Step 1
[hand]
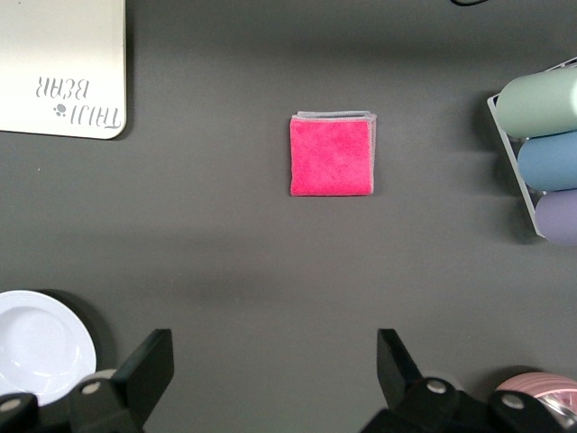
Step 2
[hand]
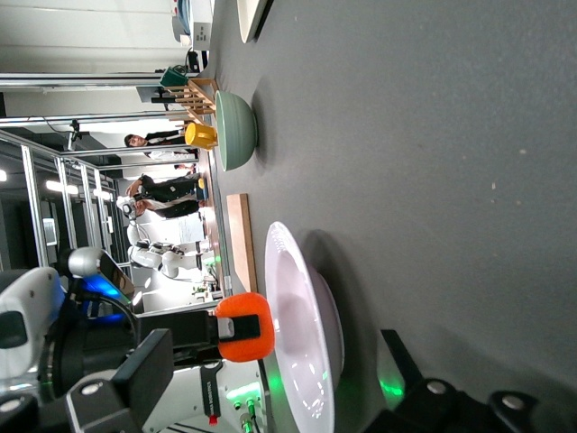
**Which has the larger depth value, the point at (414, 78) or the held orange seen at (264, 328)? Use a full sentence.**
Comparing the point at (414, 78) with the held orange seen at (264, 328), the object at greater depth is the held orange seen at (264, 328).

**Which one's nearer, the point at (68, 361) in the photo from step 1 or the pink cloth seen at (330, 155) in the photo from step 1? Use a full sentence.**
Looking at the point at (68, 361) in the photo from step 1 and the pink cloth seen at (330, 155) in the photo from step 1, what sits nearer the lens is the pink cloth seen at (330, 155) in the photo from step 1.

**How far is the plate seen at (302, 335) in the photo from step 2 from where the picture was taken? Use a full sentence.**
Seen from the camera, the plate seen at (302, 335) in the photo from step 2 lies at a depth of 40.6 cm.

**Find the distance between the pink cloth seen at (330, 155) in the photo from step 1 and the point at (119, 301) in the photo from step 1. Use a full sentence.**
As the crow flies, the pink cloth seen at (330, 155) in the photo from step 1 to the point at (119, 301) in the photo from step 1 is 42.8 cm.

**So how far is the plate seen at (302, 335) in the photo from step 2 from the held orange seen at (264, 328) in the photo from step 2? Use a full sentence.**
The straight-line distance between the plate seen at (302, 335) in the photo from step 2 and the held orange seen at (264, 328) in the photo from step 2 is 4.5 cm.

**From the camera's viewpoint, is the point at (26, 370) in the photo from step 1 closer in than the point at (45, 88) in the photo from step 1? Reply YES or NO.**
NO

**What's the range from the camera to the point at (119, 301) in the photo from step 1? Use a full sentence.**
The point at (119, 301) in the photo from step 1 has a depth from the camera of 59.1 cm.

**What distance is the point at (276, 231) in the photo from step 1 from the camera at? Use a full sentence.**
The distance between the lens and the point at (276, 231) in the photo from step 1 is 54.9 cm.

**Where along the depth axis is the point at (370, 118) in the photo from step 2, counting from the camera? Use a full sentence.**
The estimated depth of the point at (370, 118) in the photo from step 2 from the camera is 22.3 cm.

